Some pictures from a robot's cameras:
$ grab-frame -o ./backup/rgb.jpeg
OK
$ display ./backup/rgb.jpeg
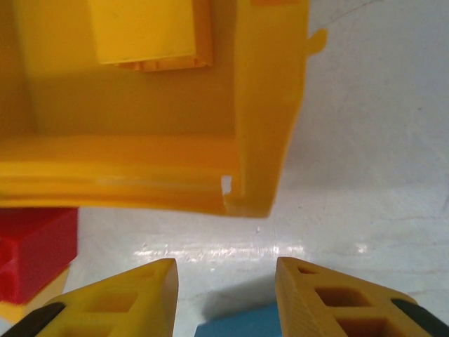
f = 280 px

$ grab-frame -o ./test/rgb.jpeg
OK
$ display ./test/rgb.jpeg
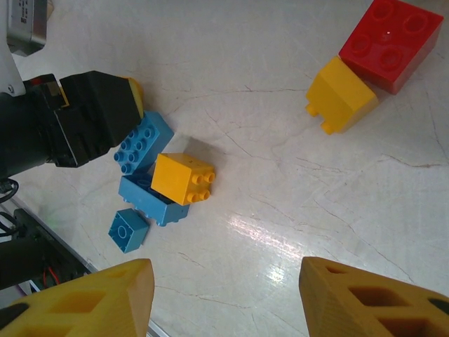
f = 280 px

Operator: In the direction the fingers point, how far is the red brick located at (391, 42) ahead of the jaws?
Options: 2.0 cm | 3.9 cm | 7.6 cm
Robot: 7.6 cm
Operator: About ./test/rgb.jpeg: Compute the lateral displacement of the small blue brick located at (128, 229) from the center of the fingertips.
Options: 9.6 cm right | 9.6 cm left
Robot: 9.6 cm left
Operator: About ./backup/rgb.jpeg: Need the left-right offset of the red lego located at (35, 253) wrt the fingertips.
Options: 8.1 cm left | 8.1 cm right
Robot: 8.1 cm left
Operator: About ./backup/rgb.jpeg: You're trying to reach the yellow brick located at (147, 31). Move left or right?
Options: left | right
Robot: left
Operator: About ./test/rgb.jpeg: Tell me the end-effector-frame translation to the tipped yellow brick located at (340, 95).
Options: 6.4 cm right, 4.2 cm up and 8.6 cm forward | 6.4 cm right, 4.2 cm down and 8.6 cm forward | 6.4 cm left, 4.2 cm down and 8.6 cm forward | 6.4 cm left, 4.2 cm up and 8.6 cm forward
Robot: 6.4 cm right, 4.2 cm up and 8.6 cm forward
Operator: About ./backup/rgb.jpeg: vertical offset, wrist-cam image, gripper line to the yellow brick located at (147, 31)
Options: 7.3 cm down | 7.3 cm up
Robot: 7.3 cm up
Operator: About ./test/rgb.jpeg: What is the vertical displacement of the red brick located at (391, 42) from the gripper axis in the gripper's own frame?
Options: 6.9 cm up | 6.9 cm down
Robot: 6.9 cm up
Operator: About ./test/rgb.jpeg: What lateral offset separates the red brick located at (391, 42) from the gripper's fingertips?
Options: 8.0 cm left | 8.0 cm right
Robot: 8.0 cm right
